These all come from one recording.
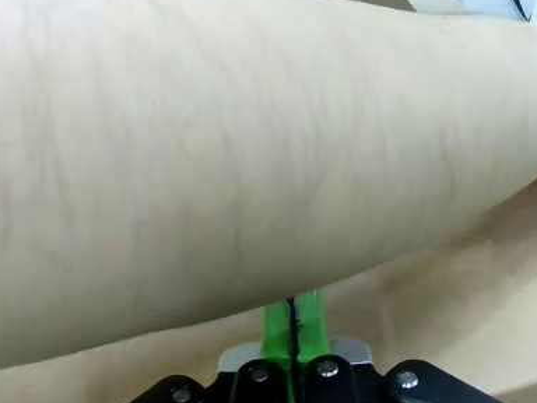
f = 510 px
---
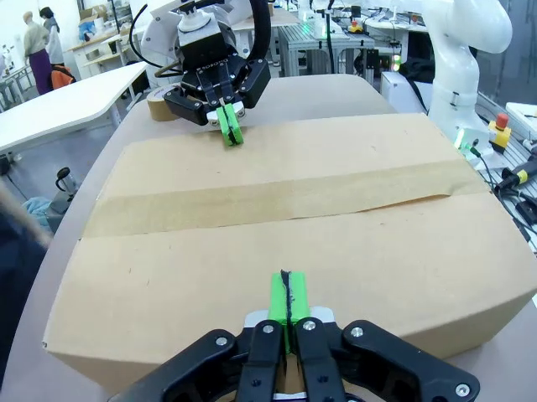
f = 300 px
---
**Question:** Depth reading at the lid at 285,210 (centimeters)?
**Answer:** About 20.8 cm.

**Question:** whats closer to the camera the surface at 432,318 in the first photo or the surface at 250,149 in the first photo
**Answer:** The surface at 250,149 in the first photo.

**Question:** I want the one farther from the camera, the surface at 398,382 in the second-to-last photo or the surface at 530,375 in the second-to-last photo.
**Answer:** The surface at 530,375 in the second-to-last photo.

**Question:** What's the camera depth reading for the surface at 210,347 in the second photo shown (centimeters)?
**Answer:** About 9.1 cm.

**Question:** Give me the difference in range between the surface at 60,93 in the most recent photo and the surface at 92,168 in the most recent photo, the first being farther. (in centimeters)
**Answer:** About 55.1 cm.

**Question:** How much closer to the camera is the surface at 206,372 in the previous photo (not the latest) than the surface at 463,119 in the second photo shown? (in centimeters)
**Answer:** 41.7 cm.

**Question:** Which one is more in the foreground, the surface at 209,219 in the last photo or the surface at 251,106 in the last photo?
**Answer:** The surface at 209,219 in the last photo.

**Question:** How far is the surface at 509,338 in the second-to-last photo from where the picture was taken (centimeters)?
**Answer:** About 16.2 cm.

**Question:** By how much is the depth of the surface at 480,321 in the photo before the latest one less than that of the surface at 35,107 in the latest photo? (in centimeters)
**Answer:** 81.7 cm.

